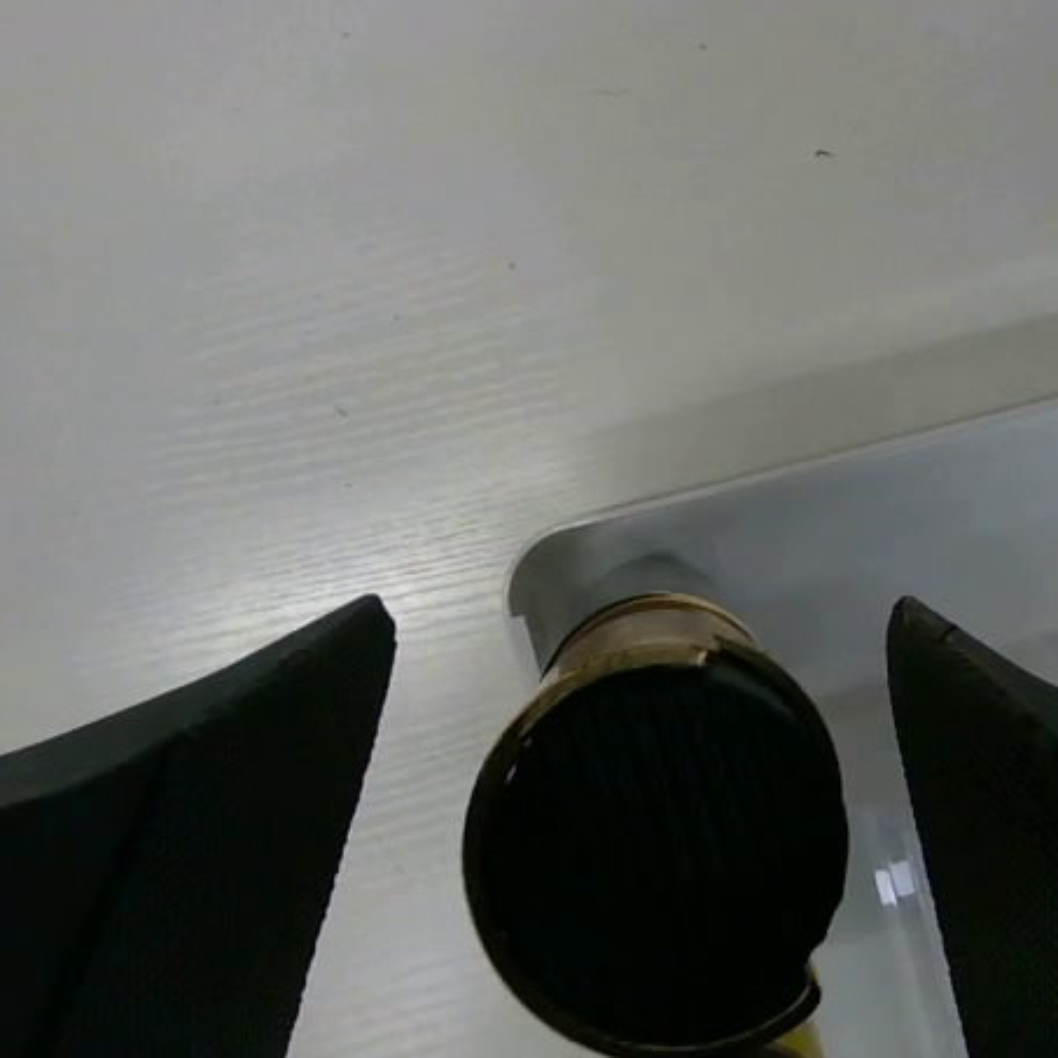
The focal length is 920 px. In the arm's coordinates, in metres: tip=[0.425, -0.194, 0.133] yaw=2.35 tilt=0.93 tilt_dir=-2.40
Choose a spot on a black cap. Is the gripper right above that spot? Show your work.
Black cap: at (655, 839)
Spot straight below the gripper: (632, 611)
Offset right in the image ≈ 0.002 m
Offset up in the image ≈ -0.020 m
Image right, in the arm's axes = (cos(yaw), sin(yaw)) = (cos(2.35), sin(2.35)) = (-0.703, 0.711)
Image up, in the arm's axes = (-sin(yaw), cos(yaw)) = (-0.711, -0.703)
Move = offset right × image right + offset up × image up = 0.002 × (-0.703, 0.711) + (-0.020) × (-0.711, -0.703) = (0.013, 0.015) m
New position = tip + move = (0.425, -0.194) + (0.013, 0.015) = (0.438, -0.179) m
Distance to move = √(0.013² + 0.015²) = 0.01985 m
Lined up (within 0.02 m)? 0.01985 < 0.02, so yes
